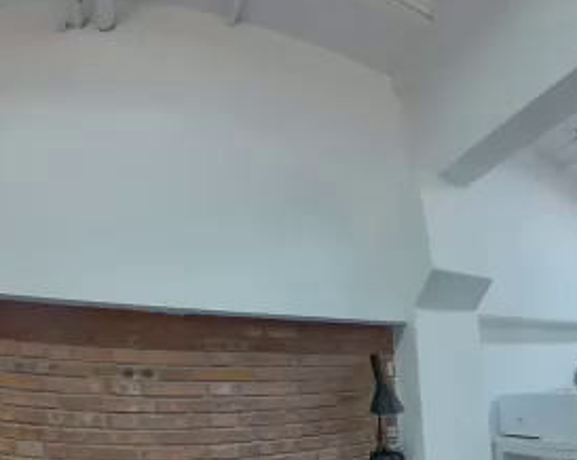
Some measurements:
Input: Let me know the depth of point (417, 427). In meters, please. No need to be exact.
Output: 1.1 m.
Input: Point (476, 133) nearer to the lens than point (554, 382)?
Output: Yes.
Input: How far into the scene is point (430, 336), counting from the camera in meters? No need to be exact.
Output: 1.3 m.
